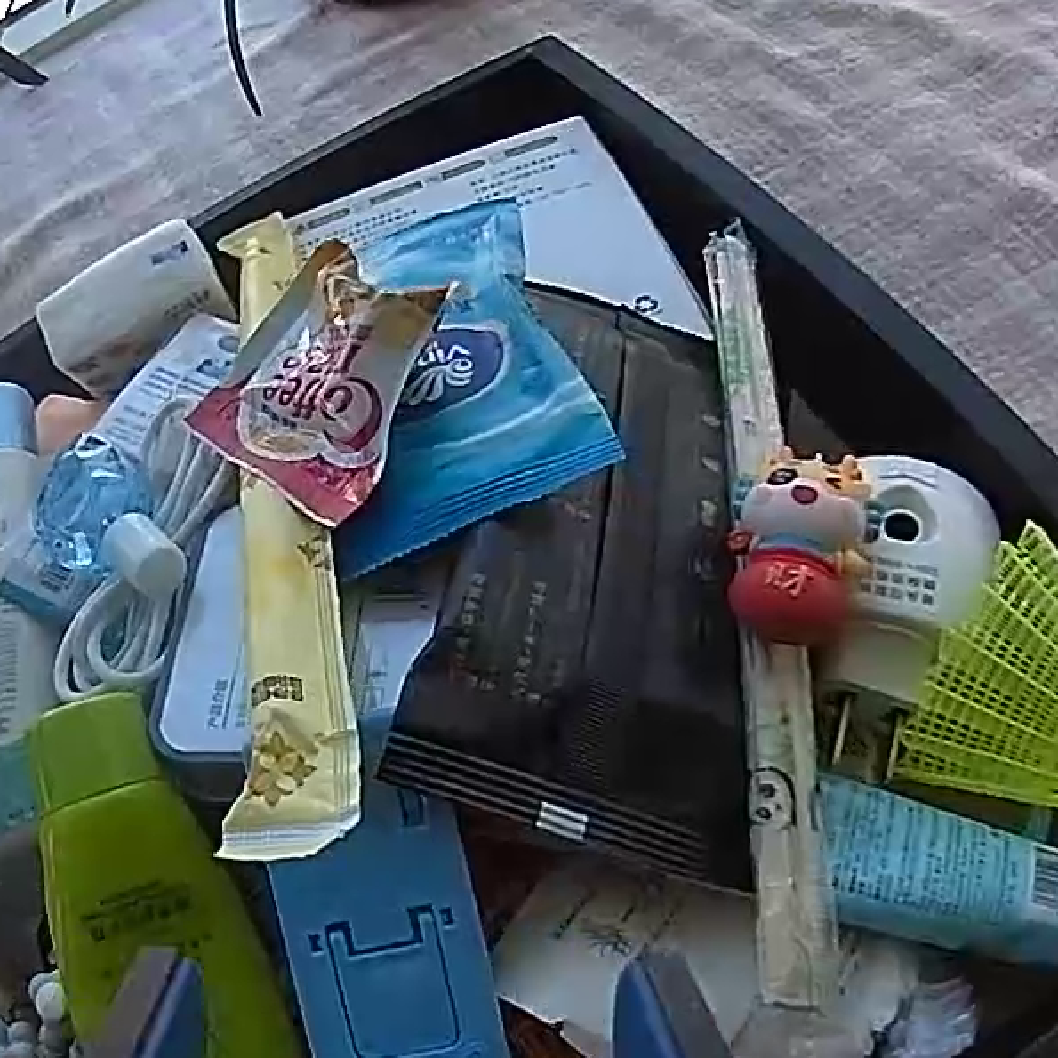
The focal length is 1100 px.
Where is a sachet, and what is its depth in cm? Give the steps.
Position in the image: (326, 397)
Edge pixels: (263, 481), (398, 291)
Apparent size = √((398 - 263)² + (481 - 291)²) = 233 px
Physical size ≈ 4.8 cm
Depth = focal length × physical size / apparent size = 1100 × 4.8 / 233 = 22.7 cm
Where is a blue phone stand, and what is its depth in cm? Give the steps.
Position in the image: (406, 966)
Edge pixels: (289, 978), (482, 930)
Apparent size = √((482 - 289)² + (978 - 930)²) = 199 px
Physical size ≈ 3.6 cm
Depth = focal length × physical size / apparent size = 1100 × 3.6 / 199 = 19.9 cm
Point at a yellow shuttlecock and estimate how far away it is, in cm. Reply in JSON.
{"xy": [1046, 681], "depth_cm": 18.2}
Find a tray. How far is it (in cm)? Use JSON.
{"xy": [1028, 504], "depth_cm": 20.9}
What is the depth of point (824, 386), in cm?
26.6
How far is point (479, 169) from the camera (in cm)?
31.7
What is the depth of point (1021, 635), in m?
0.185
